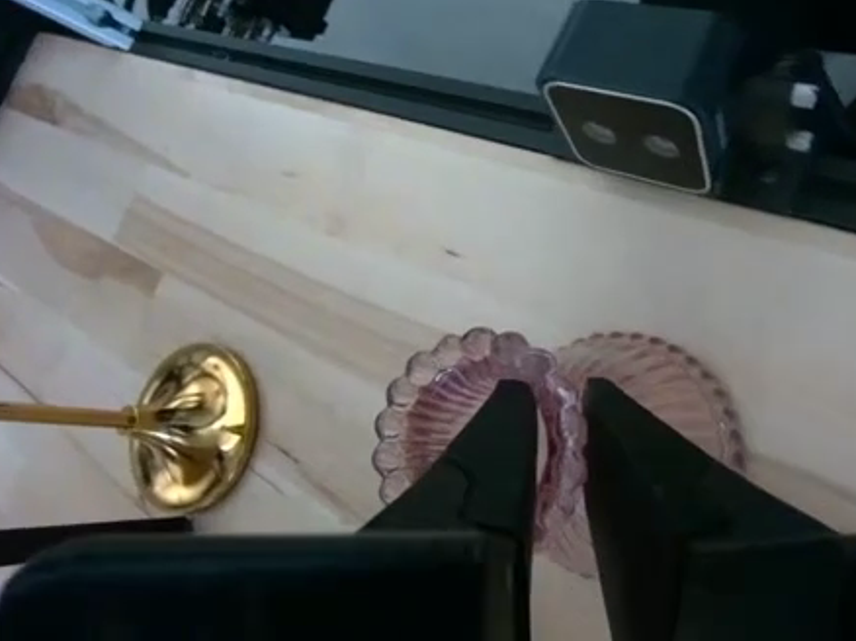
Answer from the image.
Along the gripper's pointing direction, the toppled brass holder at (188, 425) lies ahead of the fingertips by 12.3 cm.
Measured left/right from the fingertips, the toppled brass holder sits 13.6 cm left.
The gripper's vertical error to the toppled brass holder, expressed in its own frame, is 8.0 cm down.
